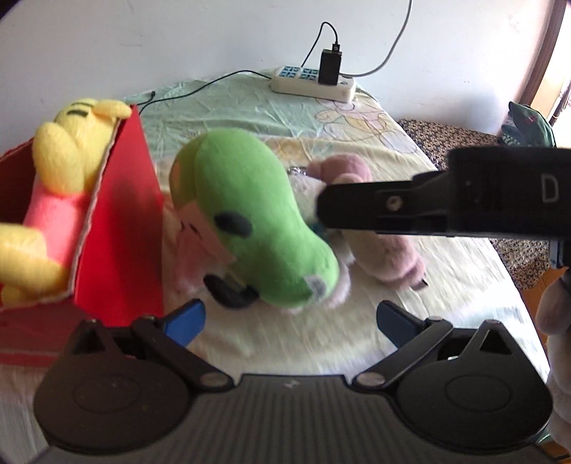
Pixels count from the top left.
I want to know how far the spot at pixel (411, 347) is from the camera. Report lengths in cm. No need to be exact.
Approx. 7 cm.

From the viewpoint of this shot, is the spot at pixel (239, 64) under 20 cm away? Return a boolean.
False

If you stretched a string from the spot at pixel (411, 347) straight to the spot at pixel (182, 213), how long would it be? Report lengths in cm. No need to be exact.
Approx. 14 cm.

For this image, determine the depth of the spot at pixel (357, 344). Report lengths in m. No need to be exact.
Approx. 0.21 m.

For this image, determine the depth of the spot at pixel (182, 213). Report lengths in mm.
Approx. 156 mm.

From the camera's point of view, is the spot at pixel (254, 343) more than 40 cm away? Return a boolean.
False

